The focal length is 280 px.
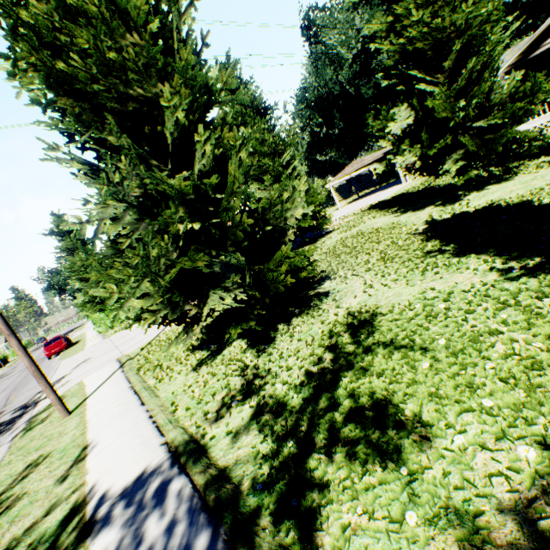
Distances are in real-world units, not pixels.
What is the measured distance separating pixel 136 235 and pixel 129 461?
13.0 ft

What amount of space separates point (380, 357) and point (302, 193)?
4121 millimetres

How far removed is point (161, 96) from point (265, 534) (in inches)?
259

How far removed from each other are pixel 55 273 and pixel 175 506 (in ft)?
194

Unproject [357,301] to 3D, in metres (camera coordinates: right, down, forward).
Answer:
(1.91, 0.60, 6.32)

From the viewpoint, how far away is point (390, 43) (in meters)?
10.5

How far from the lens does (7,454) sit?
701cm

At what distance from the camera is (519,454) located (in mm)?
2121

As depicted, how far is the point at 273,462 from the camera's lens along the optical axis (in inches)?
124

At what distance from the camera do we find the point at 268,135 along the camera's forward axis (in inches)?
607

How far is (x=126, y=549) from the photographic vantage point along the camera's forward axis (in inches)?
112

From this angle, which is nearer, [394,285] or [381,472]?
[381,472]

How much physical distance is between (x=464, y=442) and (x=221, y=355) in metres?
5.53

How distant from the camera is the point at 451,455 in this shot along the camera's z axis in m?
2.39

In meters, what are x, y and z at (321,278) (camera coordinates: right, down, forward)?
(1.57, 0.13, 9.20)

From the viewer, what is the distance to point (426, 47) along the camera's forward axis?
943cm

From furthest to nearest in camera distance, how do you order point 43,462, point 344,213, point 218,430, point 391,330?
1. point 344,213
2. point 43,462
3. point 391,330
4. point 218,430

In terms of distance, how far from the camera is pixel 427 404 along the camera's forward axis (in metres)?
2.96

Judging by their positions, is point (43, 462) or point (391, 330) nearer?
point (391, 330)

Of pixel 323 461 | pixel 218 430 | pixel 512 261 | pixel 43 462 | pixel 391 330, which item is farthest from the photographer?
pixel 43 462

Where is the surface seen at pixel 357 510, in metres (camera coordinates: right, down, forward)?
(0.68, 1.93, 2.25)

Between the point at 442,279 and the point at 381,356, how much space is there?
2541 millimetres

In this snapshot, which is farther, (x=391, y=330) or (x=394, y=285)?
(x=394, y=285)
